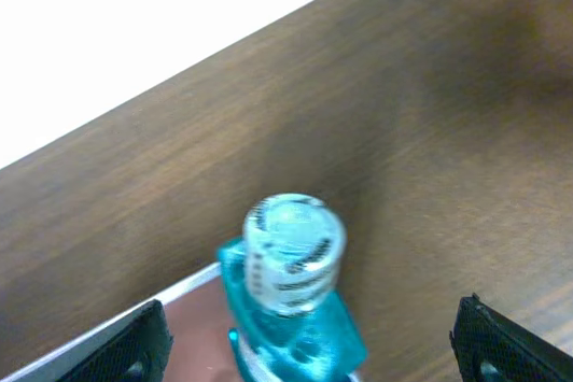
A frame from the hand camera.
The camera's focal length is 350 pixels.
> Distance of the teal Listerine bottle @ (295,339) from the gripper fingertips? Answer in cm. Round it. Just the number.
4
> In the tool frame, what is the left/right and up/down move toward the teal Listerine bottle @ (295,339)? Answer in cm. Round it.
left: 1, then down: 3
